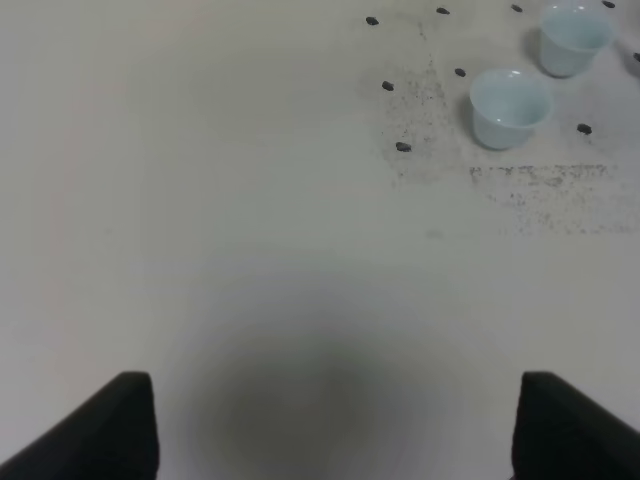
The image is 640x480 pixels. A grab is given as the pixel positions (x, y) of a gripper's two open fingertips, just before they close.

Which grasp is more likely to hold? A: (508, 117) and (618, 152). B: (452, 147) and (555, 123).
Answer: B

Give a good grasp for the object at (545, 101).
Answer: [[446, 108], [552, 147]]

